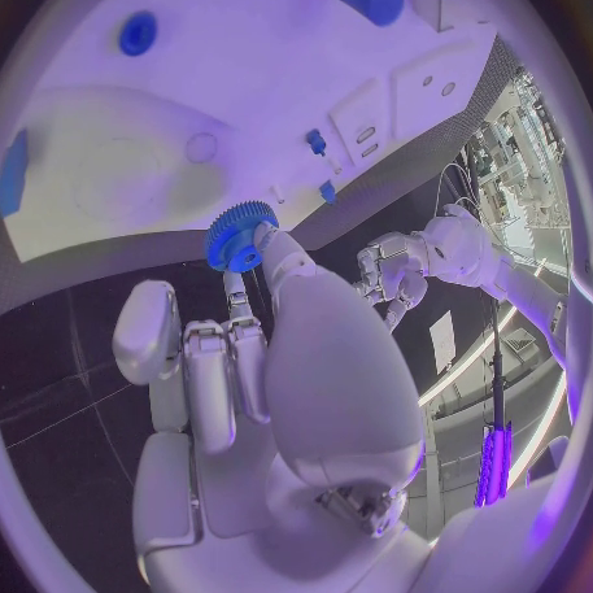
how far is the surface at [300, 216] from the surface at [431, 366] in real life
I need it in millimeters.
1222 millimeters.
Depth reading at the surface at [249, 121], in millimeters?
97 millimeters.
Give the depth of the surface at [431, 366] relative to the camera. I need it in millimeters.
957 millimeters.
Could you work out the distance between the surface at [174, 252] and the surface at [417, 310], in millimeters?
1182 millimeters.
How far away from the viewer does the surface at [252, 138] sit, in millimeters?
112 millimeters.
